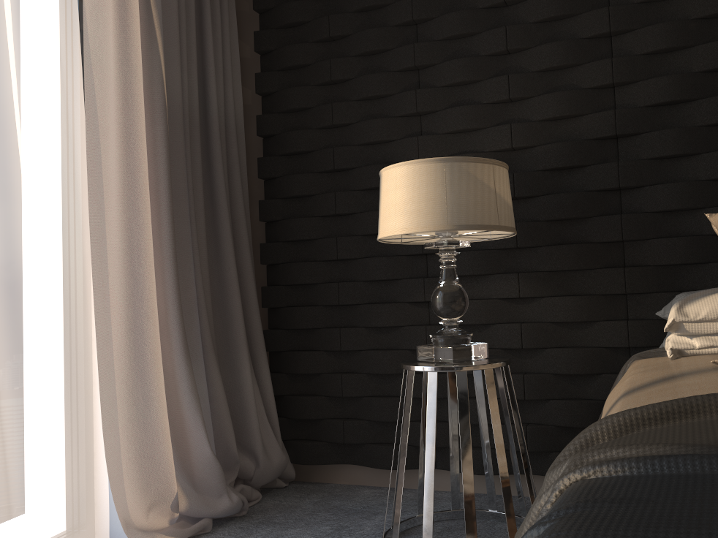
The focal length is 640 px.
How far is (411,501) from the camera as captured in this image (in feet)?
8.47

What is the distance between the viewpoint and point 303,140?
2937 millimetres

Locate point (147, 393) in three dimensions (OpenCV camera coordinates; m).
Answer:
(-0.72, 0.43, 2.29)

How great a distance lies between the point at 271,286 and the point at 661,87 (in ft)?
6.02

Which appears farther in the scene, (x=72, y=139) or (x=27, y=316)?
(x=72, y=139)

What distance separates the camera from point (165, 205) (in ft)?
7.84

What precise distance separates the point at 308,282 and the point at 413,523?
112 cm

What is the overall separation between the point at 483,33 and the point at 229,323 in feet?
5.21

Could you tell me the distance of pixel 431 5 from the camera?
2.69 metres

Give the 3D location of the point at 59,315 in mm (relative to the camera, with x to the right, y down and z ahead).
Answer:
(-909, 141, 2076)

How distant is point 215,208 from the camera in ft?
9.14

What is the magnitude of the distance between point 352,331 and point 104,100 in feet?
4.26

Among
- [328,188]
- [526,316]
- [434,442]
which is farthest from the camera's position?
[328,188]

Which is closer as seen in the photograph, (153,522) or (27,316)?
(27,316)

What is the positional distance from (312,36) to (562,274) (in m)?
1.56

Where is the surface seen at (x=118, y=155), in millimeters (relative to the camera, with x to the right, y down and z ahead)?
(-822, -392, 2309)

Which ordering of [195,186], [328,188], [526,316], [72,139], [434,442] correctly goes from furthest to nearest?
[328,188] > [195,186] > [526,316] > [72,139] > [434,442]

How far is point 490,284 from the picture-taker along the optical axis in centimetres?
256

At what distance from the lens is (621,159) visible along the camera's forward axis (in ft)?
7.75

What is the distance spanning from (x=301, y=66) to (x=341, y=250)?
88 cm

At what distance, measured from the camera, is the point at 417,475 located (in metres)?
2.75

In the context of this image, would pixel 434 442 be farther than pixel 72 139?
No

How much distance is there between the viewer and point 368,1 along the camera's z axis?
2.80 m
